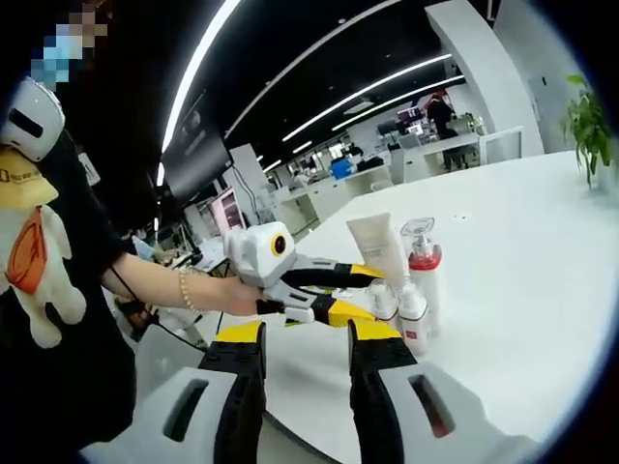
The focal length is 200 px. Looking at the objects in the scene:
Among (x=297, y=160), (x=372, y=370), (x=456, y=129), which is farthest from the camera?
(x=297, y=160)

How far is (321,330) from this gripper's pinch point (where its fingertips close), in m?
0.269

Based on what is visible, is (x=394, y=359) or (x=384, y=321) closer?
(x=394, y=359)

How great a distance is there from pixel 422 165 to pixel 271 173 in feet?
13.480

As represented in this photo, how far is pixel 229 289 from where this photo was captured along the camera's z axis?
27.9 cm

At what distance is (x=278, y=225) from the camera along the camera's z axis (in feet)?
0.830

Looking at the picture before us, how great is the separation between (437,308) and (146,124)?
130.37 inches

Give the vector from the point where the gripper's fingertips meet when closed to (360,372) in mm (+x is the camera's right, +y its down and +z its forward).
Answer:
(9, -2, -65)

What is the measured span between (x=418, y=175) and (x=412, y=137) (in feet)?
6.636

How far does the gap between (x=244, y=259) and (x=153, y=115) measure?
298.8 centimetres

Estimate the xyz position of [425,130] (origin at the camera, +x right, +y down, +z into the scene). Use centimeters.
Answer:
(289.3, -251.2, 392.3)

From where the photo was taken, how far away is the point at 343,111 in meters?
4.932

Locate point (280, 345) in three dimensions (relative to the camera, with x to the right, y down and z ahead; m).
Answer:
(-0.051, 0.225, 0.364)

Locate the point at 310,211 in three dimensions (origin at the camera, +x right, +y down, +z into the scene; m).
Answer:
(0.095, -0.451, 4.246)

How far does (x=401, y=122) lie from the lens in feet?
14.017

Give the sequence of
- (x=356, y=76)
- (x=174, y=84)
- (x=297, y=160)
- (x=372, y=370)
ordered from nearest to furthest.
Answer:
(x=372, y=370) → (x=174, y=84) → (x=356, y=76) → (x=297, y=160)

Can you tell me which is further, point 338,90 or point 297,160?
point 297,160

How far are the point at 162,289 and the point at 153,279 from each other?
2.4cm

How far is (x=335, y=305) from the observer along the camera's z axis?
0.207 m

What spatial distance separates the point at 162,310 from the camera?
1.394 meters

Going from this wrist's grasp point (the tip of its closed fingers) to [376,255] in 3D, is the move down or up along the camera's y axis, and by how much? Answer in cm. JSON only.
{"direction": "up", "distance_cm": 2.6}

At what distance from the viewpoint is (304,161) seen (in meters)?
5.297

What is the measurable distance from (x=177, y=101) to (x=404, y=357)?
2689mm

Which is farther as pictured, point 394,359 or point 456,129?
point 456,129

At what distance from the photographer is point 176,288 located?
0.928 ft

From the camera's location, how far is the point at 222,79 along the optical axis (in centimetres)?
212.2

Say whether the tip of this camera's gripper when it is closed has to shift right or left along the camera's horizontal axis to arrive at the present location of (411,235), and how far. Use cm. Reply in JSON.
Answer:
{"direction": "right", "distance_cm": 10.4}
